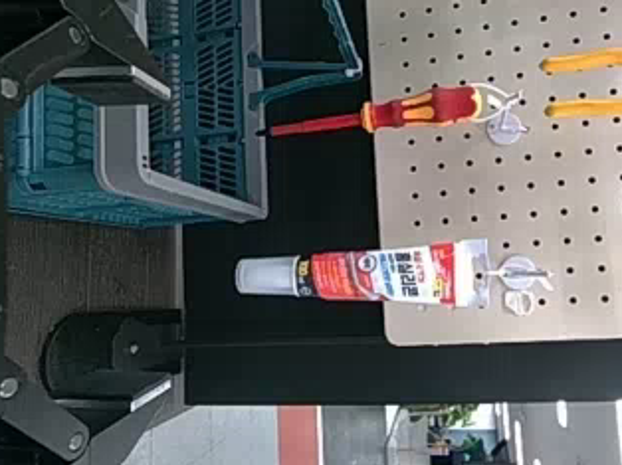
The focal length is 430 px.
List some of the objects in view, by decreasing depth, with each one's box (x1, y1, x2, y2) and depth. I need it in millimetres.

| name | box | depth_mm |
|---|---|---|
| teal plastic basket | [6, 0, 248, 228] | 472 |
| white pegboard hook | [487, 255, 553, 291] | 417 |
| red screwdriver | [259, 85, 483, 137] | 354 |
| silicone sealant tube | [236, 239, 489, 307] | 340 |

